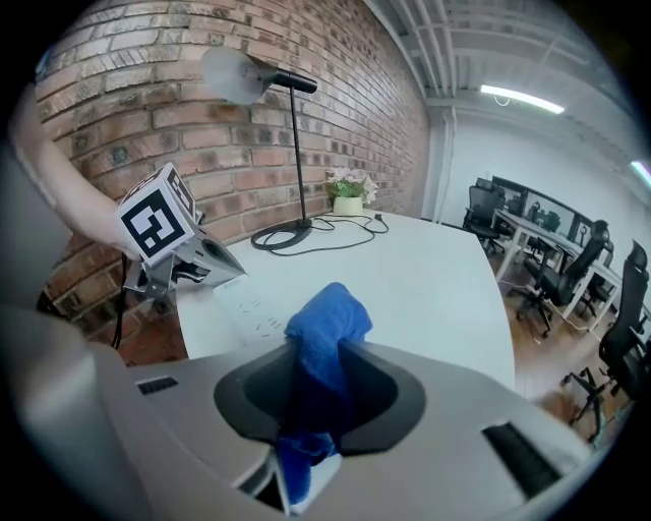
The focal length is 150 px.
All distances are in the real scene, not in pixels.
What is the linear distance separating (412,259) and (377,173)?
2.880 feet

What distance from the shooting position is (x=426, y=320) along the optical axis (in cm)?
17.2

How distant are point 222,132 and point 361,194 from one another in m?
0.519

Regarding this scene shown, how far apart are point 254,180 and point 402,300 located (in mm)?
460

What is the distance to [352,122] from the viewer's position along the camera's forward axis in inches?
23.35

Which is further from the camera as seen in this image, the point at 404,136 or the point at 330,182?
the point at 404,136

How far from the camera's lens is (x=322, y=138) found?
509 mm

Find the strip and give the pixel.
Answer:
(254,304)

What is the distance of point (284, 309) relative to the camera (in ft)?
0.650

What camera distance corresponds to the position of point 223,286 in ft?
0.696

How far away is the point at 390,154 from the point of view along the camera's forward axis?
3.312 ft

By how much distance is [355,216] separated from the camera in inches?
23.90

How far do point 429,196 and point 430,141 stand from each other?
1183mm

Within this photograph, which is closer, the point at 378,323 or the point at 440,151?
the point at 378,323

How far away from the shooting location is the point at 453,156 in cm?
214.7

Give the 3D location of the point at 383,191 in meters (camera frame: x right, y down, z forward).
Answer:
(0.472, -0.531, 1.109)

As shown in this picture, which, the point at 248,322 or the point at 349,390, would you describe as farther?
the point at 248,322

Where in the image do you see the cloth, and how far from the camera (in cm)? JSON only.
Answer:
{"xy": [329, 320], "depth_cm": 10.0}

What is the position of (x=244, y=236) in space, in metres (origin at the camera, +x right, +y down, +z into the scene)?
(-0.237, -0.066, 0.423)
